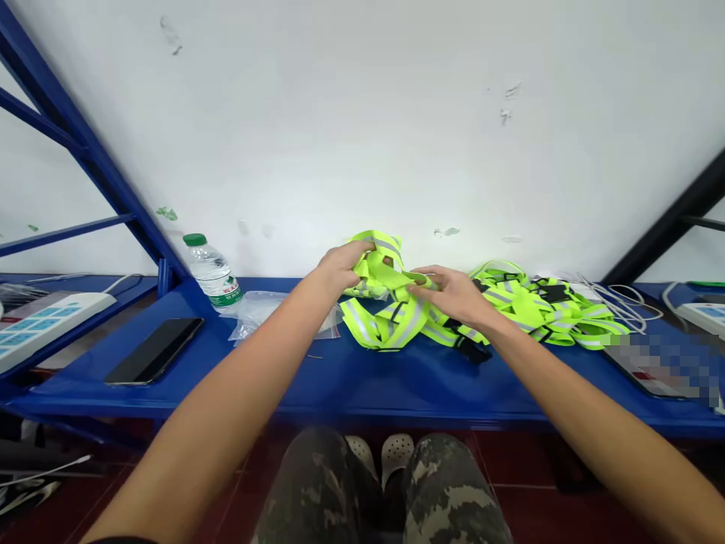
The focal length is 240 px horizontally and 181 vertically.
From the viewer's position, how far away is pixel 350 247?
1.008ft

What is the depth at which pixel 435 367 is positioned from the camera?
18.45 inches

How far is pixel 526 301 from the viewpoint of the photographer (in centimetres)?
44.9

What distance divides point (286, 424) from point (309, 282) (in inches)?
24.25

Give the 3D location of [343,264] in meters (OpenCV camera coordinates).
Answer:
(-0.024, -0.013, 0.291)

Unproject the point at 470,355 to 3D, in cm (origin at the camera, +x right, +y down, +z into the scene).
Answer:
(18.1, 18.6, 40.0)

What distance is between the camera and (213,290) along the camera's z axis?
1.481 ft

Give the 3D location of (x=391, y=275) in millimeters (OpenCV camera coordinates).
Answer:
(39, 5, 331)

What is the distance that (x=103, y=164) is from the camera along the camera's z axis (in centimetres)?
43.8

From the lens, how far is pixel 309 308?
252mm

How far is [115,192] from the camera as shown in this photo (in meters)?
0.472

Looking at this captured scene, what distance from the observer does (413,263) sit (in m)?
0.834

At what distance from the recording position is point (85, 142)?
16.03 inches
